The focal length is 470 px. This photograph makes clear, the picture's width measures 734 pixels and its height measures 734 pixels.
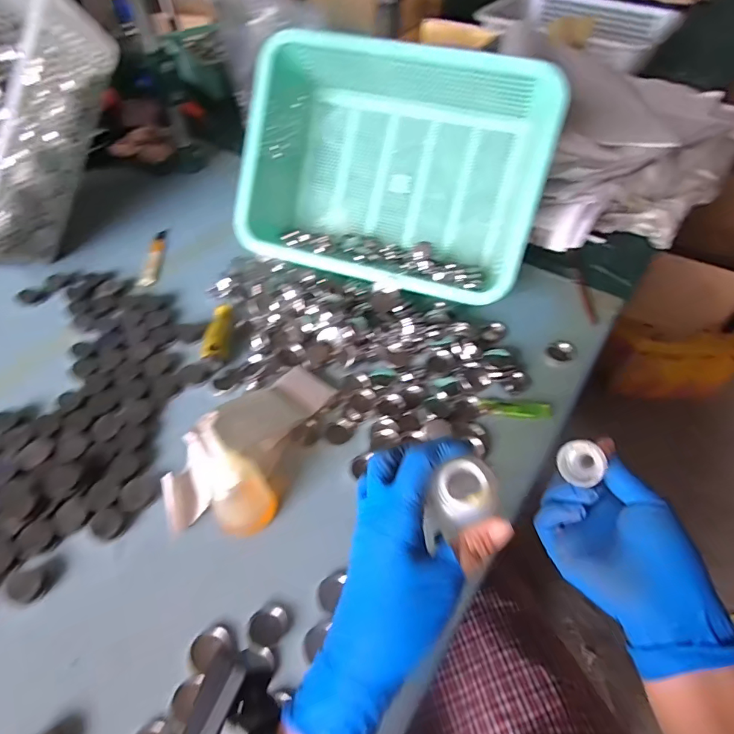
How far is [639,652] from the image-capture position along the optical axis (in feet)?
0.90

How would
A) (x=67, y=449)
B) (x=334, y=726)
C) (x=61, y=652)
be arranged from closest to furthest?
(x=334, y=726) → (x=61, y=652) → (x=67, y=449)

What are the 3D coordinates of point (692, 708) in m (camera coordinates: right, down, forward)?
(0.180, 0.189, 0.258)

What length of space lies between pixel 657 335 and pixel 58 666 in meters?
1.41

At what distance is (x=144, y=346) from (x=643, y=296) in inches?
47.72

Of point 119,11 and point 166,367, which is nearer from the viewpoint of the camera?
point 166,367

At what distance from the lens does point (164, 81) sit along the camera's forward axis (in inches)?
31.13

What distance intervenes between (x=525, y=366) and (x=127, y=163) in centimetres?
82.0

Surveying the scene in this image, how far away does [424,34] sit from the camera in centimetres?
128.9

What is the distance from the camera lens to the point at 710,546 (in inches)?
45.78

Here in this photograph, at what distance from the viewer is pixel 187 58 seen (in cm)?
111.5

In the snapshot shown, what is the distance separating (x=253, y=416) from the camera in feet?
1.68

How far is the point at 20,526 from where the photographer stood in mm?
462

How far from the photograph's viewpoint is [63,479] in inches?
19.33

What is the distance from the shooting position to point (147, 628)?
1.401ft

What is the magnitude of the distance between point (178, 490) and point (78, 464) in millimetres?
118

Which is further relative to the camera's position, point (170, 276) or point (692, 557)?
point (170, 276)

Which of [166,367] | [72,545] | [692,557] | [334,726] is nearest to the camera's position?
[334,726]

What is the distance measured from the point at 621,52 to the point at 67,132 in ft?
3.99

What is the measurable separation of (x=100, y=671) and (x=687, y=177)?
3.405 ft

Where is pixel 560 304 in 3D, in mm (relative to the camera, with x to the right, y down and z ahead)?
(282, -91, 682)

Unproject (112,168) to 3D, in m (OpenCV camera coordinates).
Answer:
(-0.475, -0.371, 0.874)

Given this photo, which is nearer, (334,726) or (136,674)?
(334,726)
